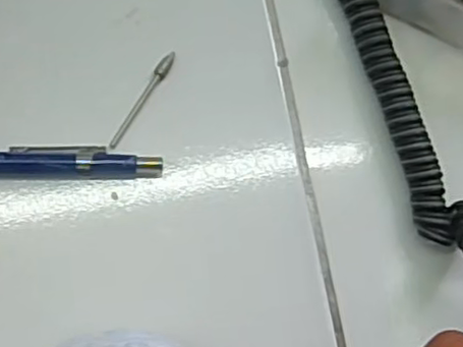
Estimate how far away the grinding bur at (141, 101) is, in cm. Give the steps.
Edge pixels: (173, 51), (111, 151)
Actual size ≈ 4.7 cm
Size in pixels = √((173 − 111)² + (151 − 51)²) = 118 px
Focal length ≈ 650 px
Distance = focal length × actual size ÷ size in pixels = 650 × 4.7 ÷ 118 = 25.9 cm
